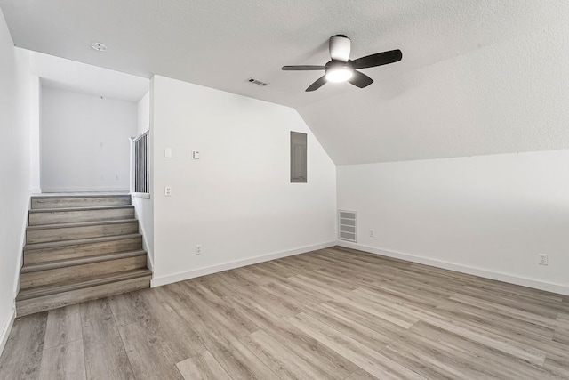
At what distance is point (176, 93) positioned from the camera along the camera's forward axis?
3580 millimetres

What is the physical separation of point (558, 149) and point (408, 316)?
266 centimetres

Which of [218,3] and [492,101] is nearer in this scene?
[218,3]

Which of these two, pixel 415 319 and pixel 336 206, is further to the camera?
pixel 336 206

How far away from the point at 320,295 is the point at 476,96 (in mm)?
2923

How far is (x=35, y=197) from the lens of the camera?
145 inches

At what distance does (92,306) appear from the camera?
2.80m

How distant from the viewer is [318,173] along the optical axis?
5355 mm

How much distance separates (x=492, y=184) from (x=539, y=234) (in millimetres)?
770

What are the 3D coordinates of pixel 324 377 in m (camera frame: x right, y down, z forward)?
(0.26, 1.22, 1.73)

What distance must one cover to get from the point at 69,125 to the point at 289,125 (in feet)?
15.8

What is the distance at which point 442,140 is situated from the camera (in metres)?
3.83

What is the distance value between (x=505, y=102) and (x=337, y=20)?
2195 millimetres

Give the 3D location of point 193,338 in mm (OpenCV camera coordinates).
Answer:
(-752, 1225, 2203)

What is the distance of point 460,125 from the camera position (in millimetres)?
3496

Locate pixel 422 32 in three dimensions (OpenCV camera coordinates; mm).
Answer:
(1275, -1451, 2463)

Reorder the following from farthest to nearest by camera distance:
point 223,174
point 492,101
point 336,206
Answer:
point 336,206 → point 223,174 → point 492,101

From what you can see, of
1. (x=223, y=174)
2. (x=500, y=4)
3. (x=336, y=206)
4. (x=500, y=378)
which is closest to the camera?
(x=500, y=378)

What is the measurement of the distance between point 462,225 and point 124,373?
4269mm

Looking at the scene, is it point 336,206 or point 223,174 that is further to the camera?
point 336,206

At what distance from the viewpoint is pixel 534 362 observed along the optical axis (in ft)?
6.13

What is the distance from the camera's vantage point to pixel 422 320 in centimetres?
246

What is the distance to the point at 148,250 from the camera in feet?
11.5
